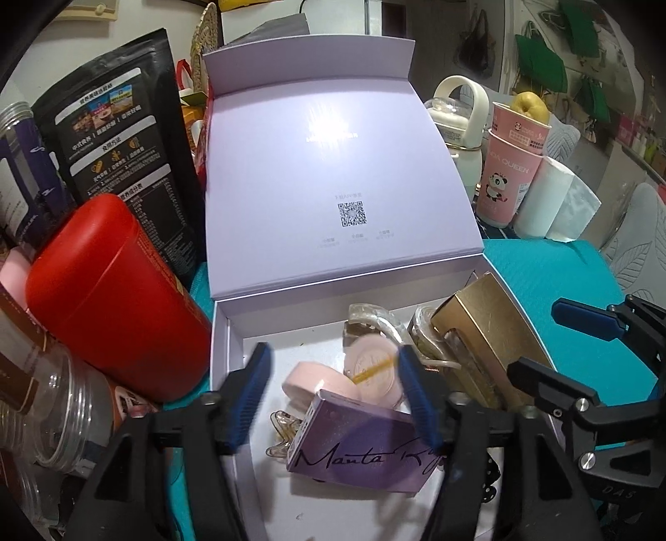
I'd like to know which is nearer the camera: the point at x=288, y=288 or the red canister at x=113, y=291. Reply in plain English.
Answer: The red canister at x=113, y=291 is closest.
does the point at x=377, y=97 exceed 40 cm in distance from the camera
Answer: nope
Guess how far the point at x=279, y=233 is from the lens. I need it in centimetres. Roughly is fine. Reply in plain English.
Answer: Depth: 18 cm.
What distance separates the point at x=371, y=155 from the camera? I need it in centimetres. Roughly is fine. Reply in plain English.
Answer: Close to 20 cm.
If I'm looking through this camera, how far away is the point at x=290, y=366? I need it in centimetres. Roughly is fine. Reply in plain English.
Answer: The depth is 19 cm.
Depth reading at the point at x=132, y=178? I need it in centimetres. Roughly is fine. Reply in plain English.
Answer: Close to 15 cm.
